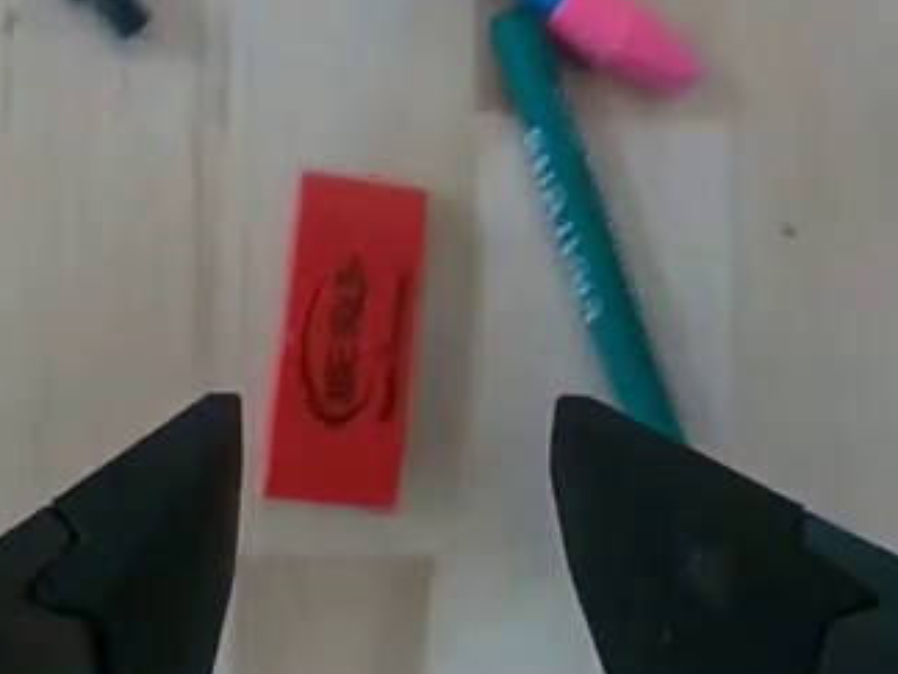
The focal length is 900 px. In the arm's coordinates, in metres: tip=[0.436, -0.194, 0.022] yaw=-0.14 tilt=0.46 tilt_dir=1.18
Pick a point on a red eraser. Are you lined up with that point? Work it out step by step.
Red eraser: at (339, 420)
Going straight down, the gripper lands at: (375, 428)
Offset right in the image ≈ -0.005 m
Offset up in the image ≈ 0.001 m
Image right, in the arm's axes = (cos(yaw), sin(yaw)) = (cos(-0.14), sin(-0.14)) = (0.990, -0.140)
Image up, in the arm's axes = (-sin(yaw), cos(yaw)) = (0.140, 0.990)
Move = offset right × image right + offset up × image up = -0.005 × (0.990, -0.140) + 0.001 × (0.140, 0.990) = (-0.005, 0.002) m
New position = tip + move = (0.436, -0.194) + (-0.005, 0.002) = (0.431, -0.192) m
Length of the move = √((-0.005)² + 0.002²) = 0.005 m
Lined up (within 0.02 m)? 0.005 < 0.02, so yes
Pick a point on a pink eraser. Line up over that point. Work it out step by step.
Pink eraser: at (605, 26)
Going straight down, the gripper lands at: (375, 428)
Offset right in the image ≈ 0.036 m
Offset up in the image ≈ 0.063 m
Image right, in the arm's axes = (cos(yaw), sin(yaw)) = (cos(-0.14), sin(-0.14)) = (0.990, -0.140)
Image up, in the arm's axes = (-sin(yaw), cos(yaw)) = (0.140, 0.990)
Move = offset right × image right + offset up × image up = 0.036 × (0.990, -0.140) + 0.063 × (0.140, 0.990) = (0.044, 0.057) m
New position = tip + move = (0.436, -0.194) + (0.044, 0.057) = (0.480, -0.137) m
Length of the move = √(0.044² + 0.057²) = 0.072 m
Lined up before the move (within 0.02 m)? 0.072 ≥ 0.02, so no
